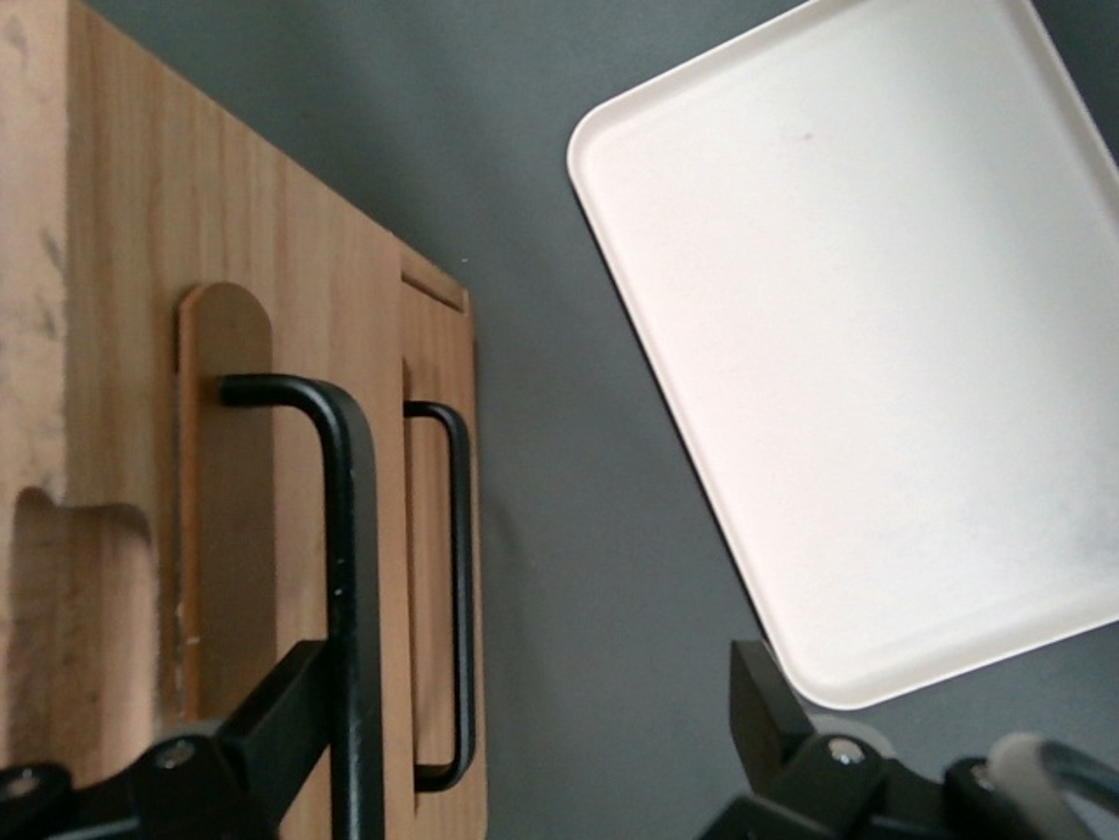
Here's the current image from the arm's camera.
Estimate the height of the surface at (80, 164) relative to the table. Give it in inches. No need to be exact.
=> 12 inches
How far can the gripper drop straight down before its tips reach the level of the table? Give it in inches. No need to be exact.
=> 10 inches
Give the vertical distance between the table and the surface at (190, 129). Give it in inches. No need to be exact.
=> 11 inches
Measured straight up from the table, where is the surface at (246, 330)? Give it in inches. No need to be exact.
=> 10 inches
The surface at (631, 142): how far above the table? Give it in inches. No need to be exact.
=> 0 inches
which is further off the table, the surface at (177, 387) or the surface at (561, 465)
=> the surface at (177, 387)
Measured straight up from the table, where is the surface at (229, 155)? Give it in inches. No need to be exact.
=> 10 inches
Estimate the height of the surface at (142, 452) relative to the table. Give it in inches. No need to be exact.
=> 12 inches
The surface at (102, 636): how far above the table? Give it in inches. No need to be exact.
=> 12 inches
